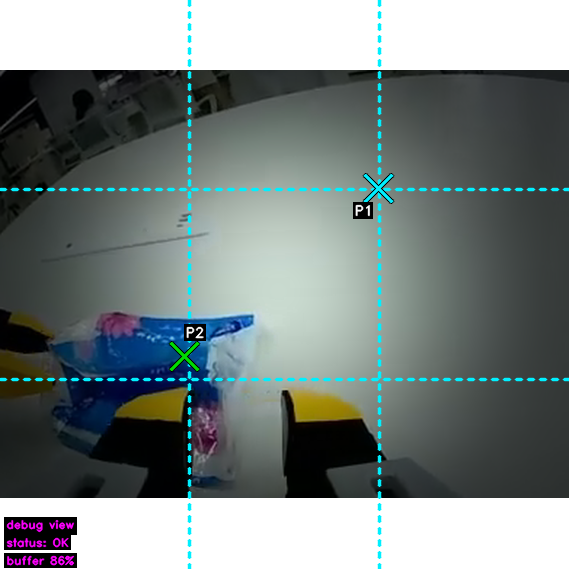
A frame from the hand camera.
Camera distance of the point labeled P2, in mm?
136 millimeters
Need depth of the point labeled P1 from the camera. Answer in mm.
275 millimeters
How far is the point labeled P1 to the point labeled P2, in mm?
231 millimeters
